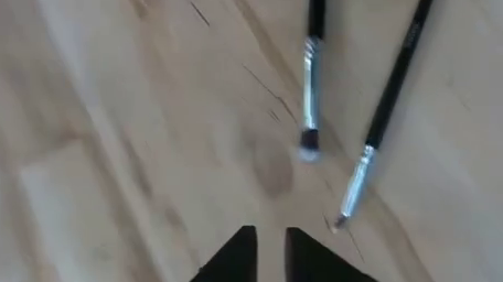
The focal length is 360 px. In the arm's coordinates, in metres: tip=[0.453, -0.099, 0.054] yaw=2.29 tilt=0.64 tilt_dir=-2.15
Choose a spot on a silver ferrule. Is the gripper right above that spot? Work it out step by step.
Silver ferrule: at (355, 187)
Going straight down, the gripper lands at: (288, 255)
Offset right in the image: about 0.029 m
Offset up in the image: about 0.027 m
Image right, in the arm's axes = (cos(yaw), sin(yaw)) = (cos(2.29), sin(2.29)) = (-0.659, 0.752)
Image up, in the arm's axes = (-sin(yaw), cos(yaw)) = (-0.752, -0.659)
Move = offset right * image right + offset up * image up = 0.029 * (-0.659, 0.752) + 0.027 * (-0.752, -0.659) = (-0.039, 0.004) m
Goal = tip + move = (0.453, -0.099) + (-0.039, 0.004) = (0.414, -0.095) m
Distance to move = sqrt((-0.039)^2 + 0.004^2) = 0.039 m
Lined up (within 0.02 m)? 0.039 >= 0.02, so no
